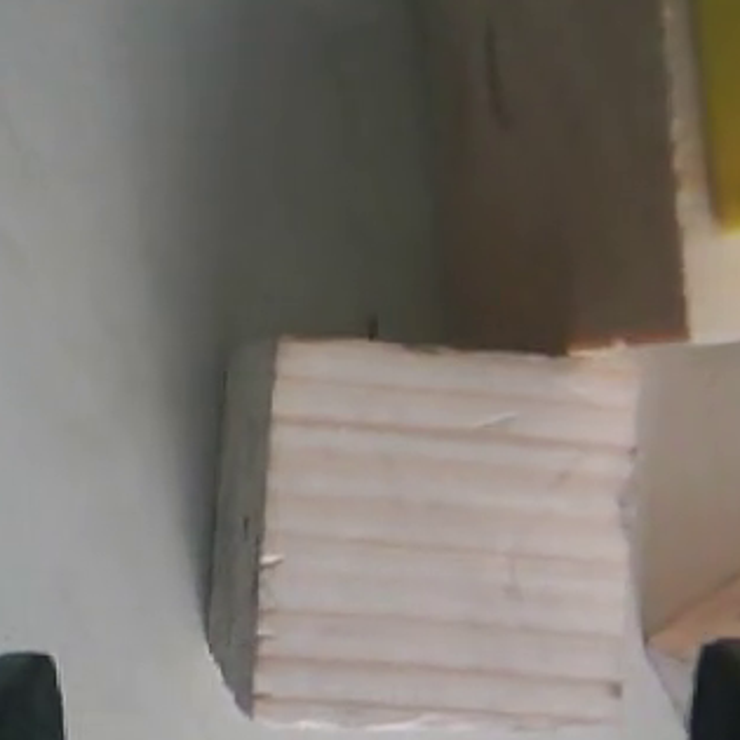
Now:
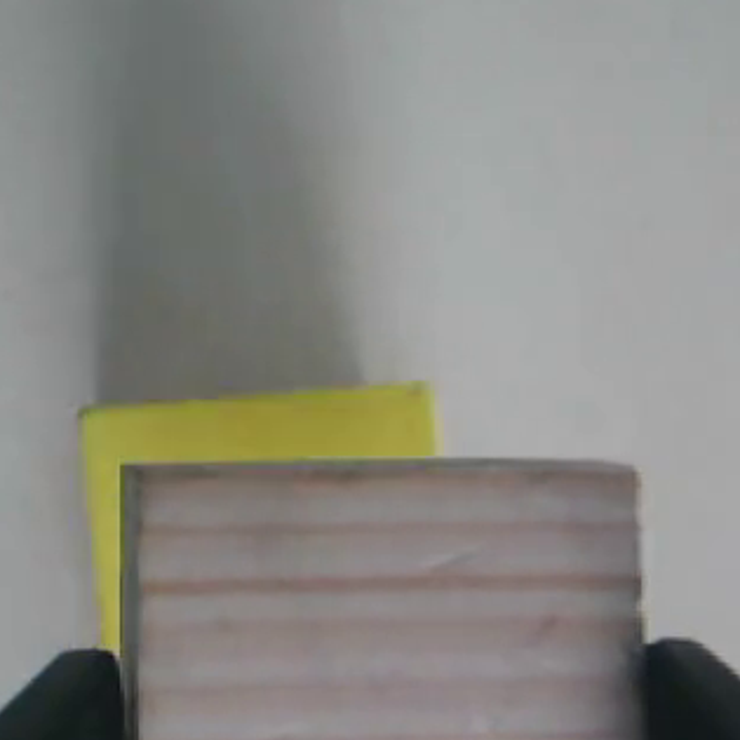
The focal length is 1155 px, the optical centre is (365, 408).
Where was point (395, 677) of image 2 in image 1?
moved
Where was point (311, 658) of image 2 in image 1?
moved
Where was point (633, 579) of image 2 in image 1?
moved
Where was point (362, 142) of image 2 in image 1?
out of view
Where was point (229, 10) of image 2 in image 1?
out of view
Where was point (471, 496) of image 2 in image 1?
moved
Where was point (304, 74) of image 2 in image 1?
out of view
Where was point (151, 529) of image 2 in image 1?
moved
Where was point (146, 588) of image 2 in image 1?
moved
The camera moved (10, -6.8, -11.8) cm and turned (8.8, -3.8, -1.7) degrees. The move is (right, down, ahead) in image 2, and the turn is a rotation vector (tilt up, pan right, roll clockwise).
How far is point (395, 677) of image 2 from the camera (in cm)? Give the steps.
In image 1: it moved, so can't triangulate
Depth by eye ≈ 10.8 cm
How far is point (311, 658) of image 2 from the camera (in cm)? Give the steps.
In image 1: it moved, so can't triangulate
Depth by eye ≈ 10.7 cm
